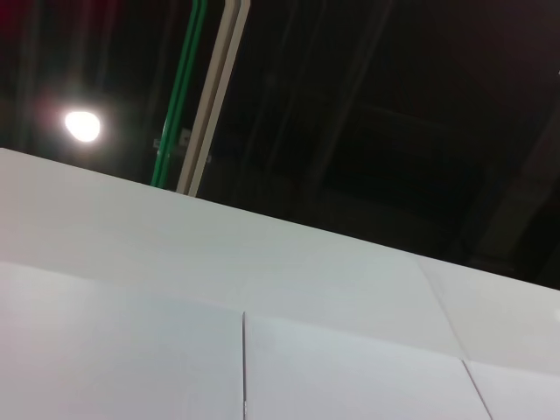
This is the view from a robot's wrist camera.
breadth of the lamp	0.5 ft
